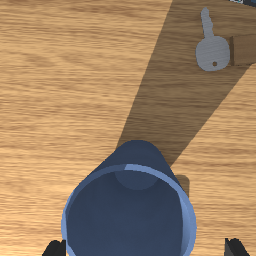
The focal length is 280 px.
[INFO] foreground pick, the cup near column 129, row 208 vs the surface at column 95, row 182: the surface at column 95, row 182
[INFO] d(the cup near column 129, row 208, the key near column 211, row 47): 14.7 centimetres
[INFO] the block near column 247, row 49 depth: 21.7 centimetres
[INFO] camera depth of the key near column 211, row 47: 22.8 centimetres
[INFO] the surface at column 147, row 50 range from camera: 23.6 centimetres
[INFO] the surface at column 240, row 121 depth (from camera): 23.9 centimetres
